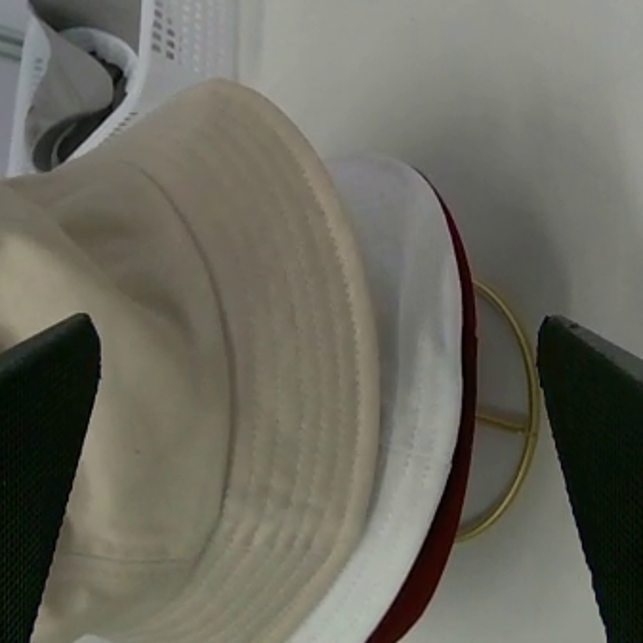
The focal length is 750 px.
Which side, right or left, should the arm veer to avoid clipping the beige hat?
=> right
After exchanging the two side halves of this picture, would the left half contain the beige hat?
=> no
